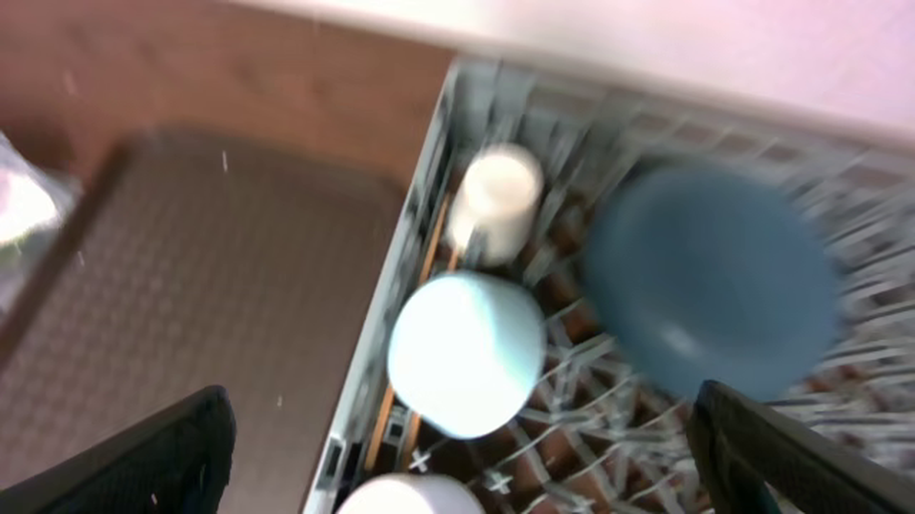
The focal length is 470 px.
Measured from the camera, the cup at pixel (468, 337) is 30 centimeters away.
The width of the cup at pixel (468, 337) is 11 centimeters.
